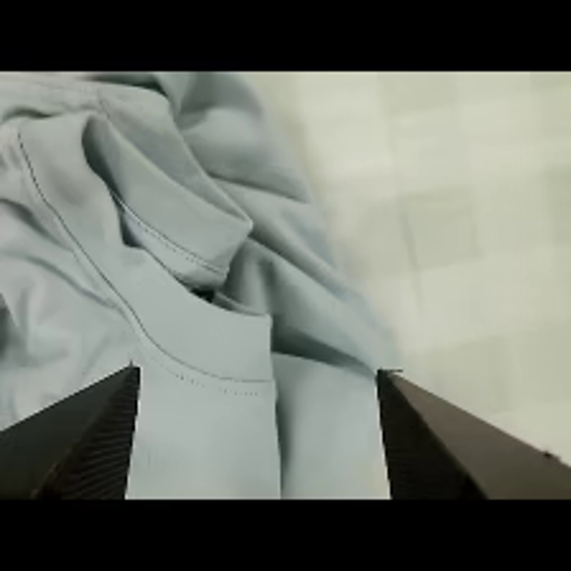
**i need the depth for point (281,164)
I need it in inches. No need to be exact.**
12 in.

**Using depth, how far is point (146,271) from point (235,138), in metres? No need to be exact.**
Close to 0.08 m.

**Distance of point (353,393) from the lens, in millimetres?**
Point (353,393) sits about 303 mm away.

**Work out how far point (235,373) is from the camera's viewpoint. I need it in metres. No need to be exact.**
Estimated at 0.29 m.

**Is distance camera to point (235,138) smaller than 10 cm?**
no

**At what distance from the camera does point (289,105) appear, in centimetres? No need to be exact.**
30 cm from the camera.

